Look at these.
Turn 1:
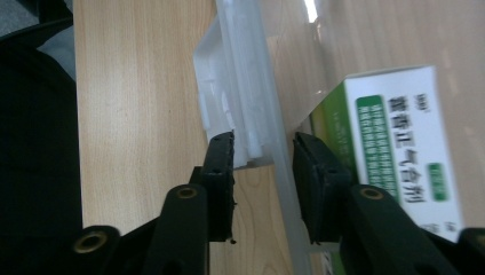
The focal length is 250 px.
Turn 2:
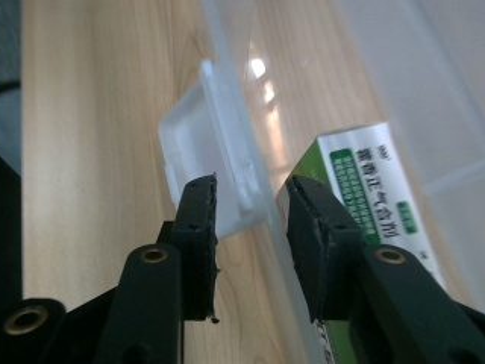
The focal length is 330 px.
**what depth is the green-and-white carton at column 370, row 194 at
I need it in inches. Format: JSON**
{"estimate_in": 4.7}

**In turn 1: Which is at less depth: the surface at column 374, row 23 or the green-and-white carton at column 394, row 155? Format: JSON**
{"estimate": "green-and-white carton at column 394, row 155"}

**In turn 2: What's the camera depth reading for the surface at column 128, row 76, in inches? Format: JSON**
{"estimate_in": 9.4}

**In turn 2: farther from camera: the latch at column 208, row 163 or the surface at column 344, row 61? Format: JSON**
{"estimate": "surface at column 344, row 61"}

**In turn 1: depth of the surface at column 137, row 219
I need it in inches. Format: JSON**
{"estimate_in": 7.1}

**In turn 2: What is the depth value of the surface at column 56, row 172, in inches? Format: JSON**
{"estimate_in": 8.5}

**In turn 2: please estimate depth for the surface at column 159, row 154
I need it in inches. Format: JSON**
{"estimate_in": 8.8}

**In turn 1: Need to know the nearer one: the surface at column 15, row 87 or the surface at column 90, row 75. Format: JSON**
{"estimate": "surface at column 90, row 75"}

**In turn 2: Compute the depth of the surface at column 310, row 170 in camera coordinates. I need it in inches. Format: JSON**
{"estimate_in": 5.0}

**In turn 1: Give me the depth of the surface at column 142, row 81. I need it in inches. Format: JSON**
{"estimate_in": 7.5}

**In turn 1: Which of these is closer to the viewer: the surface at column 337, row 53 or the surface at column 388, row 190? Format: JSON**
{"estimate": "surface at column 388, row 190"}

